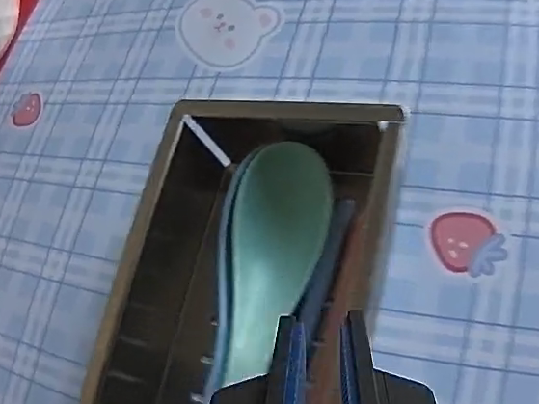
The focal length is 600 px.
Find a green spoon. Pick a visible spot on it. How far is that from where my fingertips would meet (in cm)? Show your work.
Where the fingertips would meet: at (321, 360), depth ≈ 12.9 cm
Green spoon: at (281, 214), depth ≈ 22.2 cm
Forward = object depth - fingertip depth = 22.2 - 12.9 = 9.3 cm
Right of the fingertips ≈ -1.4 cm
Down from the fingertips ≈ -3.0 cm
Total distance = √(forward² + right² + down²) = √(9.3² + (-1.4)² + (-3.0)²) = 9.9 cm
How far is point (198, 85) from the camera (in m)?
0.294
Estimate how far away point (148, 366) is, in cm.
22.1
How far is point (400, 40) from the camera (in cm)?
26.8
